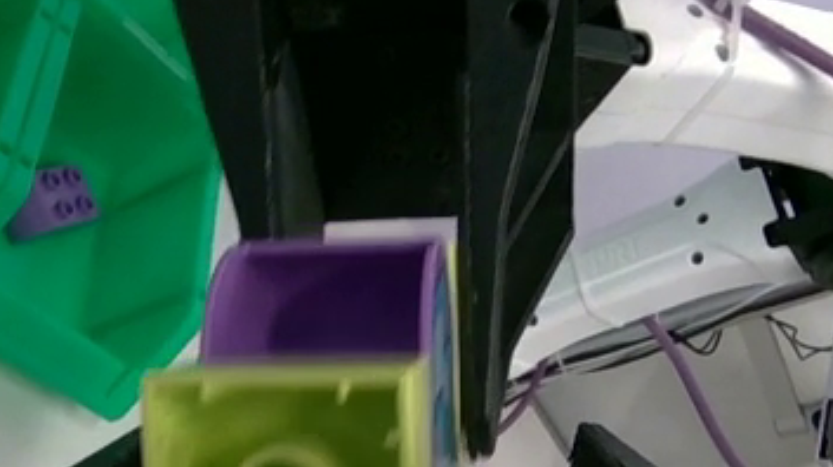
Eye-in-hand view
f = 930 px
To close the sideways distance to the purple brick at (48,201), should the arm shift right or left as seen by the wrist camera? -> left
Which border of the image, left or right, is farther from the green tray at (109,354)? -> right
